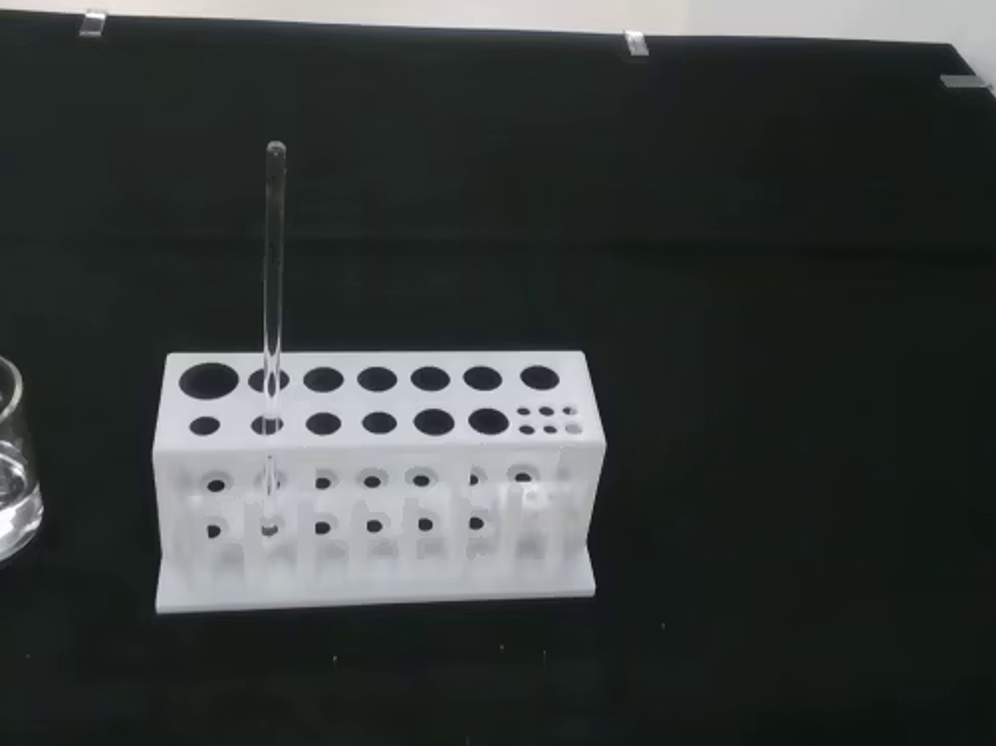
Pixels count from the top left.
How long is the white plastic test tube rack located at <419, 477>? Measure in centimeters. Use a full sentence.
Based on the photo, the length of the white plastic test tube rack located at <419, 477> is estimated at 22.5 centimeters.

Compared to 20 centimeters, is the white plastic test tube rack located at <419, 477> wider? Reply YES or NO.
NO

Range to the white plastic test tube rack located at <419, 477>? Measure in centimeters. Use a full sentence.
The white plastic test tube rack located at <419, 477> lies at roughly 65.1 centimeters from the camera.

